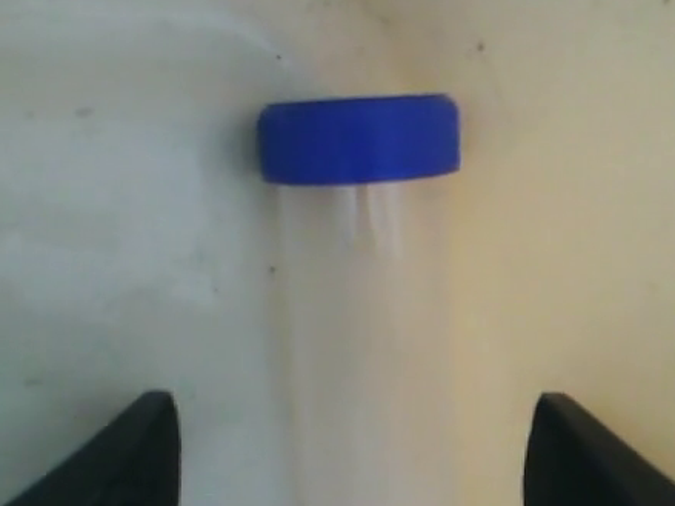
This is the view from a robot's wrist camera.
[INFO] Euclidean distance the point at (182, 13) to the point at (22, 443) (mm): 74
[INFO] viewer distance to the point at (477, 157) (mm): 142
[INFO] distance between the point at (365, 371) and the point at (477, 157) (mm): 46
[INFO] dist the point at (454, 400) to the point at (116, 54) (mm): 89
